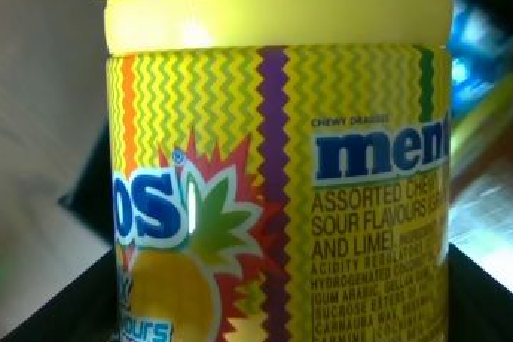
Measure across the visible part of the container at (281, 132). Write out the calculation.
Real size: about 5.2 cm
Edges: (111, 131), (448, 134)
Size in pixels = sqrt((448 - 111)^2 + (134 - 131)^2) = 337 px
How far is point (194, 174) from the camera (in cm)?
6.5
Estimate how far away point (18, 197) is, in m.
0.346
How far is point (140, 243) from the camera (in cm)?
7.0
